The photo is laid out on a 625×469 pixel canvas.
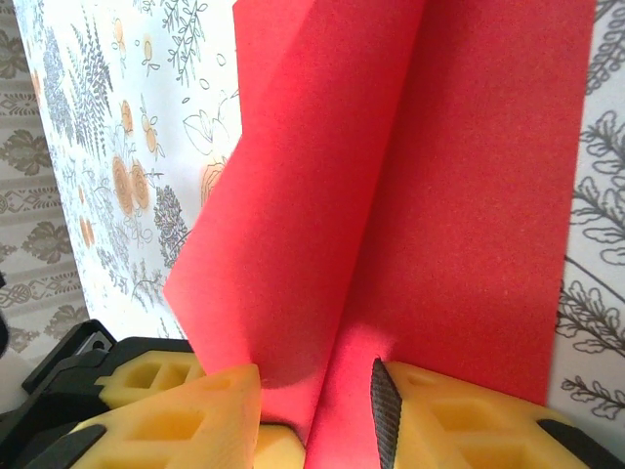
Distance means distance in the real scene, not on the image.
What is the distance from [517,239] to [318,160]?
0.128ft

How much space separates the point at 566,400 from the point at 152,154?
0.197 m

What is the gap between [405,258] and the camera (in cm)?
8.5

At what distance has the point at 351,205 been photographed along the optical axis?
83mm

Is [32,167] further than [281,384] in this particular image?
Yes

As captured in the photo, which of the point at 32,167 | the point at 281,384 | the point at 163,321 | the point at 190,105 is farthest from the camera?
the point at 32,167

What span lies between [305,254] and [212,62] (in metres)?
0.086

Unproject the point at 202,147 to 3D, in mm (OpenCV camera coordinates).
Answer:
(-45, -34, 151)

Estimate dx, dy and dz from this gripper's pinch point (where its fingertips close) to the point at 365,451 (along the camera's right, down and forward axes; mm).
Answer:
(13, 27, 16)

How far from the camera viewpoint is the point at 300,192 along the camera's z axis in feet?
0.257

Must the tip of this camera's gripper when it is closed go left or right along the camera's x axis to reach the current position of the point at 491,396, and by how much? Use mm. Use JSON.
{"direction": "right", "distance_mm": 32}

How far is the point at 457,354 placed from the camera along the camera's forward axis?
0.079 metres

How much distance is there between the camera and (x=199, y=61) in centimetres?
13.8

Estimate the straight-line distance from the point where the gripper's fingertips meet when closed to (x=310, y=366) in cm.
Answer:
0.6

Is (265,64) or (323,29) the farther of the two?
(265,64)

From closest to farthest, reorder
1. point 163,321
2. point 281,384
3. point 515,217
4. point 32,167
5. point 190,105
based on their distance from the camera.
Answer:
point 515,217
point 281,384
point 190,105
point 163,321
point 32,167

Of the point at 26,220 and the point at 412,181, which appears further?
the point at 26,220

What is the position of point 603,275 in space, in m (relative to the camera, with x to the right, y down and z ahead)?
(0.043, 0.006, 0.057)

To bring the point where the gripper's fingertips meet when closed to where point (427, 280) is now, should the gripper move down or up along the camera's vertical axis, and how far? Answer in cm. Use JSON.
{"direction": "up", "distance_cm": 2.6}

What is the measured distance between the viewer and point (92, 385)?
12.1 cm

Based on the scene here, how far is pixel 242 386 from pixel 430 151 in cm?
6.0

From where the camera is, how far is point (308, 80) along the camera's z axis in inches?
2.76

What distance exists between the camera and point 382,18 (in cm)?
6.8

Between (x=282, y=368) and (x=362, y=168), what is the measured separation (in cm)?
5.3

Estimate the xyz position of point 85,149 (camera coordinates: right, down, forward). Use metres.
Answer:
(-0.199, -0.073, 0.326)

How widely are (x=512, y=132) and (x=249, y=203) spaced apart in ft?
0.164

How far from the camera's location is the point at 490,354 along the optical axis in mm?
73
